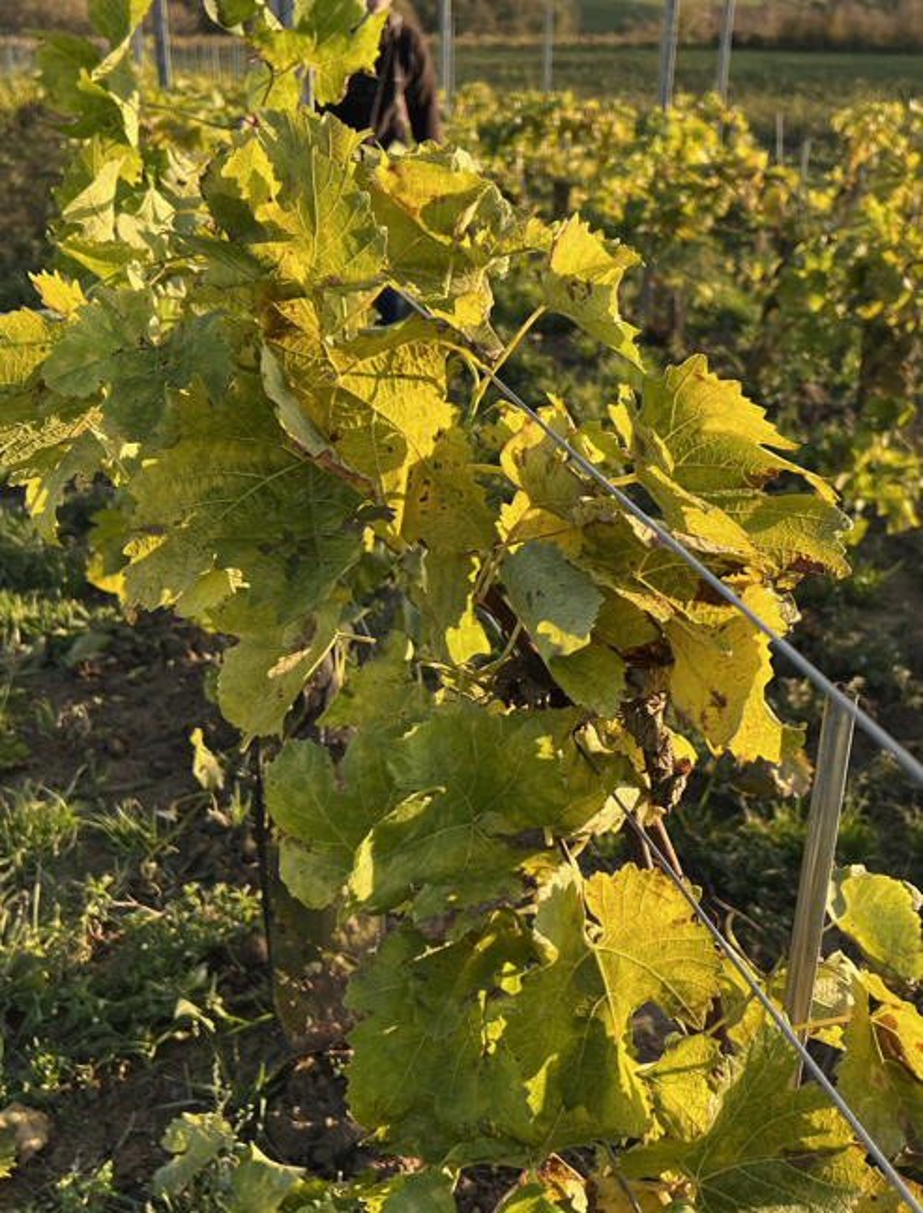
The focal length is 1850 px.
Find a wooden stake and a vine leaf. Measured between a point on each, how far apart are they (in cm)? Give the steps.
Wooden stake: pixel (817, 863), depth ≈ 112.6 cm
Vine leaf: pixel (605, 993), depth ≈ 114.3 cm
Gap across the image ≈ 15.2 cm
Depth gap = 114.3 - 112.6 = 1.7 cm
Straight-line distance = √(gap across the image² + depth gap²) = √(15.2² + 1.7²) = 15.3 cm
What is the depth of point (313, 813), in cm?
119.8
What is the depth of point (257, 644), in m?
1.229
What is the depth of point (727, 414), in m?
1.142
